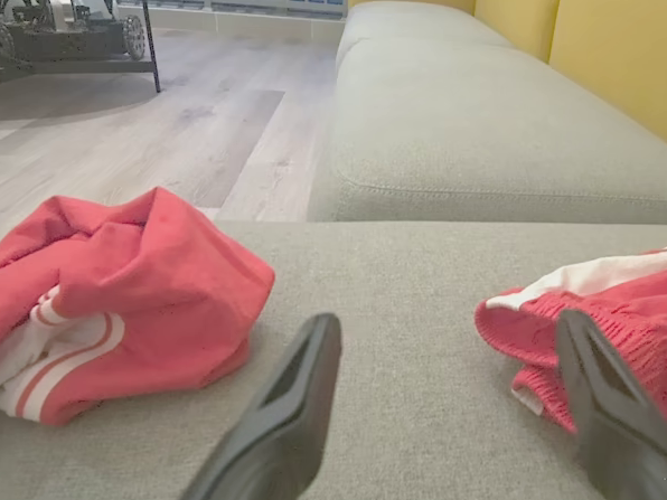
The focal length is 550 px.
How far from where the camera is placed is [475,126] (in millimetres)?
722

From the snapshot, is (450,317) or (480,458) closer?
(480,458)

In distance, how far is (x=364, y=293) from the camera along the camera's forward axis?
1.192 ft

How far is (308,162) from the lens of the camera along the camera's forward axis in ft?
5.07

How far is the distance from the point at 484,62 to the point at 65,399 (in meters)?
1.08

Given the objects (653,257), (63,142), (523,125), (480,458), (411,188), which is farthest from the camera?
(63,142)

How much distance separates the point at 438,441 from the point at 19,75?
2.15 m

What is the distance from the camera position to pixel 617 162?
66.1 centimetres

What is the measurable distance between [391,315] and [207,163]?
128.1cm

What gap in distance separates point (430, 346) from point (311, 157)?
1.32 metres

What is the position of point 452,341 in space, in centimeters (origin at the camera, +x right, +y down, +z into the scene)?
(6.8, 5.3, 31.3)

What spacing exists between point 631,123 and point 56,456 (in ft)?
2.87

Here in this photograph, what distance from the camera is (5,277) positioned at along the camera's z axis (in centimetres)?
27.0

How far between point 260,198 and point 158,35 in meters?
2.16

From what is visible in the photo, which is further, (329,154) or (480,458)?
(329,154)

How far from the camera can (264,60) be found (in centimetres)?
262.9

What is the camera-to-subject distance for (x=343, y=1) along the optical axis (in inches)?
125.59

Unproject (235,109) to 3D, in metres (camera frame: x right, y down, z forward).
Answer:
(-0.329, -0.485, 1.960)

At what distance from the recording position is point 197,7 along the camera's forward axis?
328.7 centimetres

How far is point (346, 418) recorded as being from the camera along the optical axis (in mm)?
270

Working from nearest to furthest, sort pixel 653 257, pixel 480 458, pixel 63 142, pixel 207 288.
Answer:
pixel 480 458
pixel 207 288
pixel 653 257
pixel 63 142

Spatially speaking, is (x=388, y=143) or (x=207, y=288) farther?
(x=388, y=143)

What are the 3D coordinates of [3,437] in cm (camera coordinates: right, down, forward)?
(-15.0, 8.7, 28.1)
